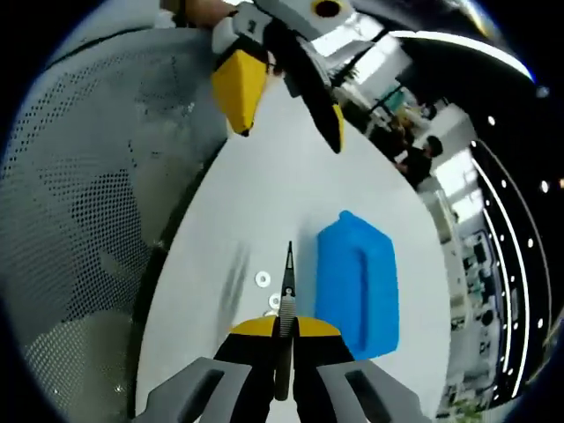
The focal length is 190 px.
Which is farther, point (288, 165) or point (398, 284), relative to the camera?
point (398, 284)

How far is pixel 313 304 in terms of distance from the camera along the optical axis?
20.2 centimetres

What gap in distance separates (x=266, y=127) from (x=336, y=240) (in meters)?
0.232

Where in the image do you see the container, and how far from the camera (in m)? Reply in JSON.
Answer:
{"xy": [357, 278], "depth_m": 0.258}

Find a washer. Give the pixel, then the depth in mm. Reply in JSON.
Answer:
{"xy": [262, 278], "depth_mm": 182}

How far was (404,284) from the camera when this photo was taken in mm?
352

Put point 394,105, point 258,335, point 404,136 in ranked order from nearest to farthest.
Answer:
point 258,335 → point 394,105 → point 404,136

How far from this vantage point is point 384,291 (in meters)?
0.234

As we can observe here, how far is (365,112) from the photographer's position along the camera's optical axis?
60.34 inches

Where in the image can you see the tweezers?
[286,292]

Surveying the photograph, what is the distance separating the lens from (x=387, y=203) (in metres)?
0.466

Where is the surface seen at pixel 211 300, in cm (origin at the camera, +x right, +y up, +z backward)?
(-6.4, -6.4, -14.6)

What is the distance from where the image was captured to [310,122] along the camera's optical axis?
417mm

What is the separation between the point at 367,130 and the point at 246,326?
7.929 feet

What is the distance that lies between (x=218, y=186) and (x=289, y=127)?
0.229 metres

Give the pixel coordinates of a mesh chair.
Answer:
(80, 221)

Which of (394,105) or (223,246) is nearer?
(223,246)

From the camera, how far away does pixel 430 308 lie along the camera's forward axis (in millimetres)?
423

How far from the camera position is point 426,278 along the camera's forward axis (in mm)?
468

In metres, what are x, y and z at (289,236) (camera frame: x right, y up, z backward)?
(0.006, -0.012, -0.224)

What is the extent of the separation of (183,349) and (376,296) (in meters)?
0.255
